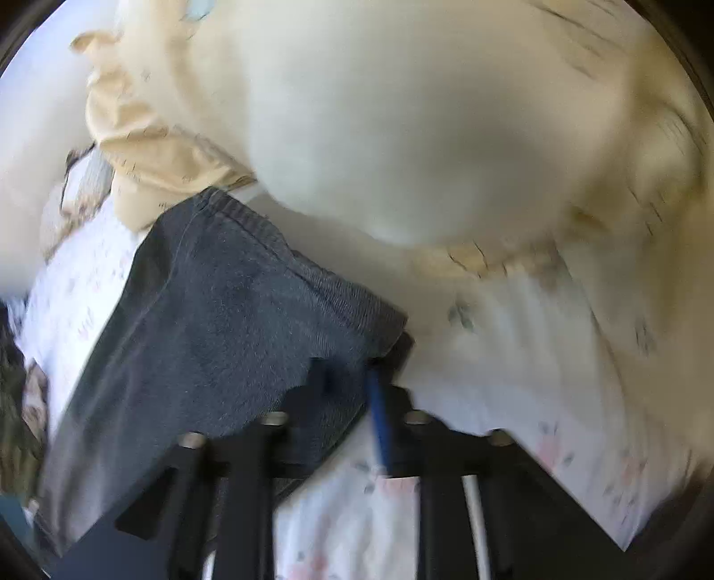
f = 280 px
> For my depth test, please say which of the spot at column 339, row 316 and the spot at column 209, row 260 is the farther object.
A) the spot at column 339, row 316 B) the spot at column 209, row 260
B
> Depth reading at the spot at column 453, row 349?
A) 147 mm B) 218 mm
A
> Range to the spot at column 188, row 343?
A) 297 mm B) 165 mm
B
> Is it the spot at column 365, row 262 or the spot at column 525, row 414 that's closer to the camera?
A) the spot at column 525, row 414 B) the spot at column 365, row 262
A
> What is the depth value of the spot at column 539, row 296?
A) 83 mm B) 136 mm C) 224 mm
B
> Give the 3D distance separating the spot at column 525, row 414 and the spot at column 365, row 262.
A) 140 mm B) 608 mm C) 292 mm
A
